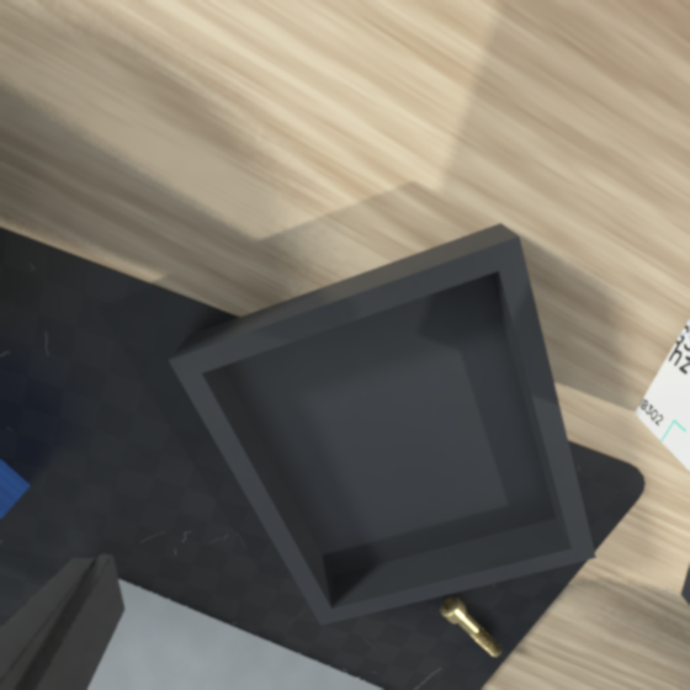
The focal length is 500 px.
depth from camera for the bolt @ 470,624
0.180 m.
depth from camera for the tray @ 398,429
0.150 m.
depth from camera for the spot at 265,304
0.139 m.
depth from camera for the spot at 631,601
0.184 m.
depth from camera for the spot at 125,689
0.155 m.
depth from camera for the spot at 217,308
0.140 m.
